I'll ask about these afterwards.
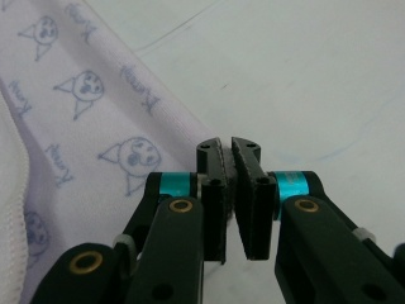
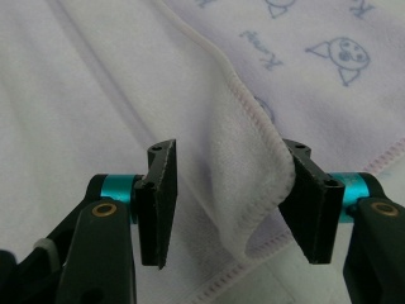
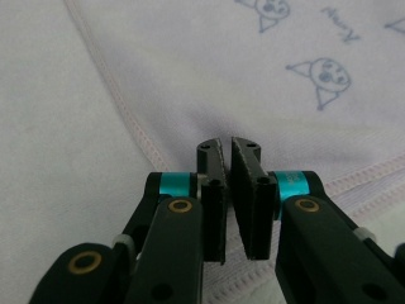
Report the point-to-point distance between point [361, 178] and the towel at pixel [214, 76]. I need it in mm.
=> Roughly 81 mm
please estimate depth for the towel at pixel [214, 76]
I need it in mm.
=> Roughly 139 mm
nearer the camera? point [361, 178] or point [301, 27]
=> Point [361, 178]
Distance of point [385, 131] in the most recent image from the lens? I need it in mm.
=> Roughly 124 mm
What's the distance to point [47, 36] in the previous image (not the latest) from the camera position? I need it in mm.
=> Roughly 195 mm
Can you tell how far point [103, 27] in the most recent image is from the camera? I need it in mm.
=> Roughly 152 mm
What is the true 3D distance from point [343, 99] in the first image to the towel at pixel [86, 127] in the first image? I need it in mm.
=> Roughly 150 mm
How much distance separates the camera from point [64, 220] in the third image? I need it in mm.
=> Roughly 114 mm
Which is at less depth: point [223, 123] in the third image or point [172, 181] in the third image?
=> Point [172, 181] in the third image
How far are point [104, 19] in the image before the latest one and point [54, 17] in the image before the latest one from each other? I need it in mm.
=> Roughly 44 mm
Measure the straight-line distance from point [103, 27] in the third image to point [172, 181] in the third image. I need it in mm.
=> Roughly 114 mm
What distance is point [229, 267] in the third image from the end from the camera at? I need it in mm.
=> Roughly 128 mm
